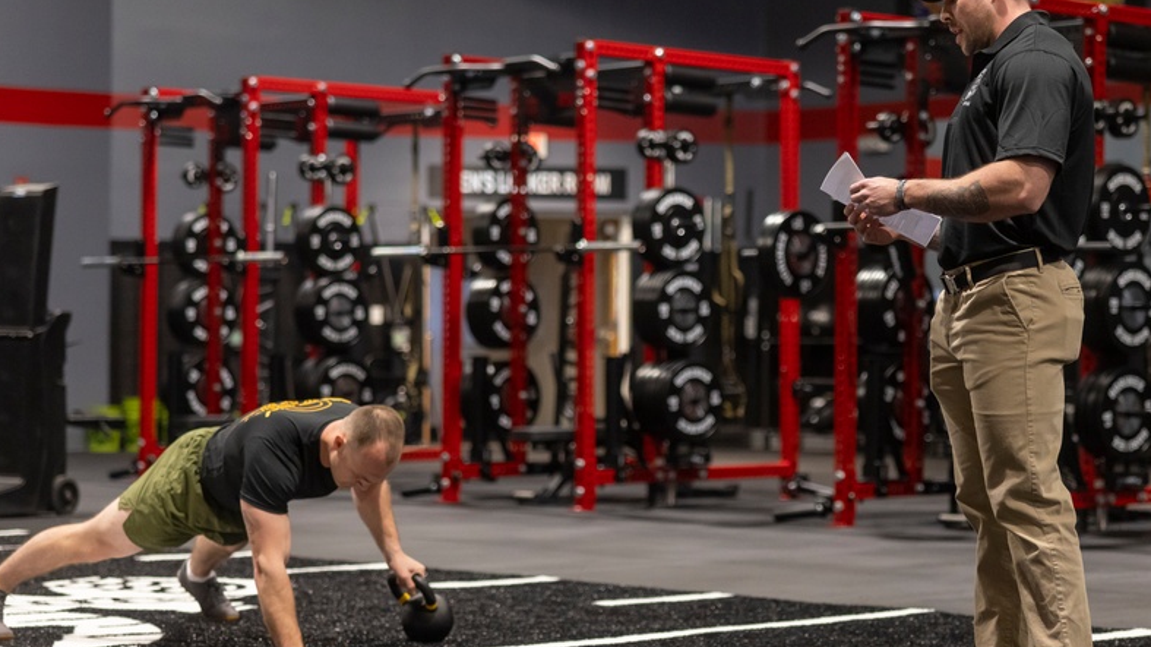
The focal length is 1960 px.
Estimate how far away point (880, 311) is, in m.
10.102
